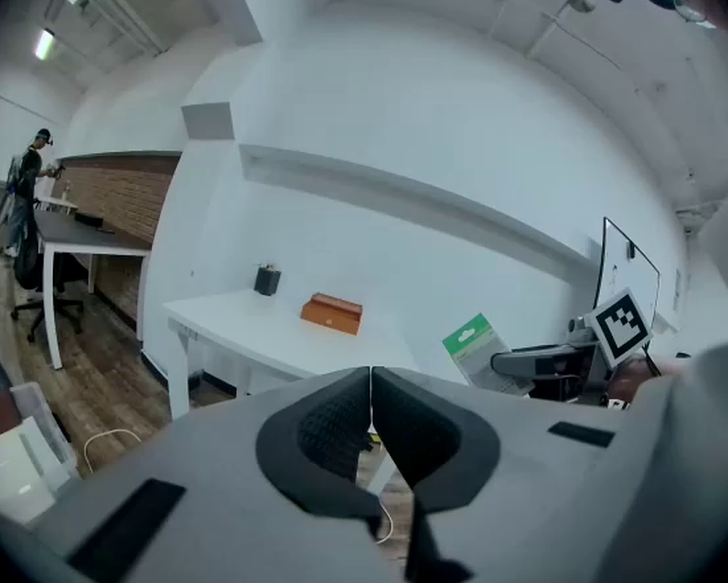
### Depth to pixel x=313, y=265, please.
1061 millimetres.

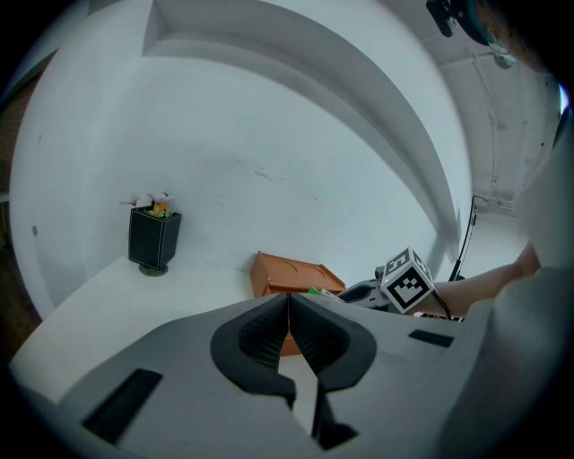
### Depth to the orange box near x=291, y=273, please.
355 millimetres.

